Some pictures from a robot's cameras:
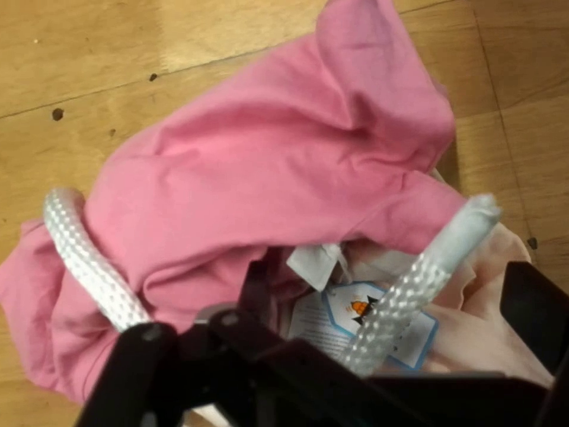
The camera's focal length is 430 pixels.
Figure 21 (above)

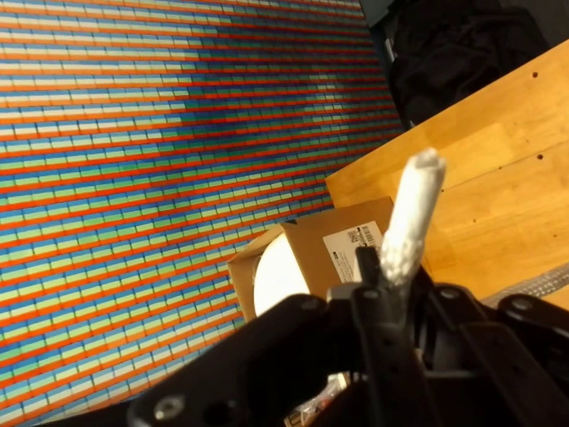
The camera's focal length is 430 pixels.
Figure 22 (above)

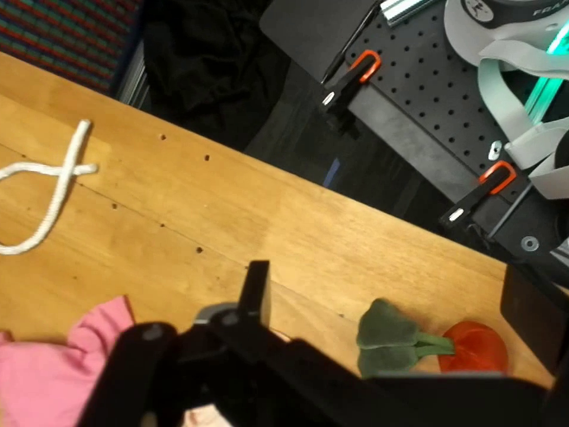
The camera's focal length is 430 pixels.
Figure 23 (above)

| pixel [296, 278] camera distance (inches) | 22.8 |
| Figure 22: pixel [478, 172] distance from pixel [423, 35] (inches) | 44.2 |
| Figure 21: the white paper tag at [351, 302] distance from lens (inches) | 7.4 |
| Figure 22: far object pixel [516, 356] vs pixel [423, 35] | pixel [423, 35] |
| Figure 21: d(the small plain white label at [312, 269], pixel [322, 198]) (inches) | 1.0 |
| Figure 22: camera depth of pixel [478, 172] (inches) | 31.2 |
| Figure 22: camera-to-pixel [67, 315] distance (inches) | 39.7 |
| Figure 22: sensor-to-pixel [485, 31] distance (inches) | 60.3 |
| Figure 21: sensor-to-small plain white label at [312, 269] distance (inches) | 6.3 |
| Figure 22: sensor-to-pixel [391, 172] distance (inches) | 37.6 |
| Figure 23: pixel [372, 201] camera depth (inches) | 56.6 |
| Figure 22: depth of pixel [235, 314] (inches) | 47.3 |
